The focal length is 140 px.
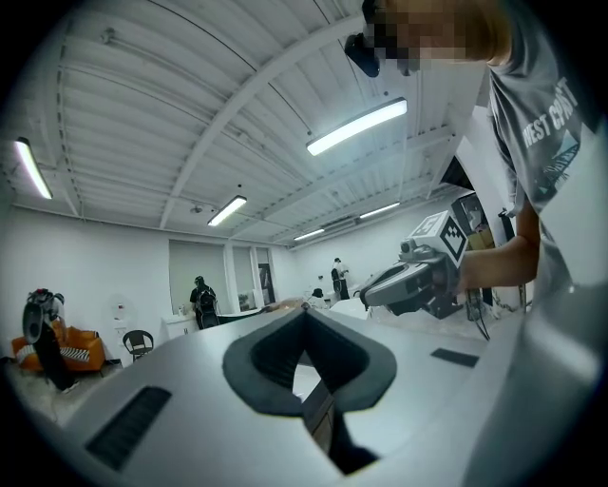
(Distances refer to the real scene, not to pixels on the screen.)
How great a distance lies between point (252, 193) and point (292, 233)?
2346 mm

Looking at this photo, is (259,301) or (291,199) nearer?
(291,199)

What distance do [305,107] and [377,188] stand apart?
107.07 inches

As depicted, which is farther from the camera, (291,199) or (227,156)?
(291,199)

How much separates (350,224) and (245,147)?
3.977 metres

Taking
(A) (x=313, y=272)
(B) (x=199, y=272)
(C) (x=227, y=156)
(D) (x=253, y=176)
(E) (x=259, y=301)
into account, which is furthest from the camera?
(A) (x=313, y=272)

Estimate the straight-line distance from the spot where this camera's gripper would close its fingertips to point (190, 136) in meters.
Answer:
2.030

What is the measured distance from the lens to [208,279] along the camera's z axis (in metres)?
3.312

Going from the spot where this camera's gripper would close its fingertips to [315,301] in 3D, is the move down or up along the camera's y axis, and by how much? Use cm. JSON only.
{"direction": "down", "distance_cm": 113.6}

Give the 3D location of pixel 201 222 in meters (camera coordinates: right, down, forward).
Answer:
(-2.456, -0.474, 3.004)

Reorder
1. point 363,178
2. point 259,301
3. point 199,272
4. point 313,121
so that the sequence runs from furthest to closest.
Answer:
1. point 259,301
2. point 199,272
3. point 363,178
4. point 313,121

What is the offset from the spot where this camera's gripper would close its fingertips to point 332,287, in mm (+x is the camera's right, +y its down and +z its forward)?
(1075, 1683, 5109)

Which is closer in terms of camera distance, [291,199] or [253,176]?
[253,176]

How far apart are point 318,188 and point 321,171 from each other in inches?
13.08

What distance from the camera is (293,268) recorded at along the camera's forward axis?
5459 millimetres

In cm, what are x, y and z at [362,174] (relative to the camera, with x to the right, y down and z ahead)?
(115.2, -133.6, 258.0)

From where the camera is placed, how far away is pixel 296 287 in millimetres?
5351

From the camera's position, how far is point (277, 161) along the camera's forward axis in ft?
6.239

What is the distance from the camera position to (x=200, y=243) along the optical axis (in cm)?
337.4

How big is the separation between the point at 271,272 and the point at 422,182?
17.337 feet

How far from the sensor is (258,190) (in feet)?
8.172

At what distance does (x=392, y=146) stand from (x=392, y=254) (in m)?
3.544

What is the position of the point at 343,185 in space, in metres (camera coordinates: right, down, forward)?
(0.833, -1.191, 2.883)

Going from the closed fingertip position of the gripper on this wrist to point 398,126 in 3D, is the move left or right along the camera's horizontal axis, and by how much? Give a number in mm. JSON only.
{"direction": "right", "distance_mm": 1317}

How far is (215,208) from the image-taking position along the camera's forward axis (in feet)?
8.584

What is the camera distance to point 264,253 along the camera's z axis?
16.341ft

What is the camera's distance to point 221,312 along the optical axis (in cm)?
331.6
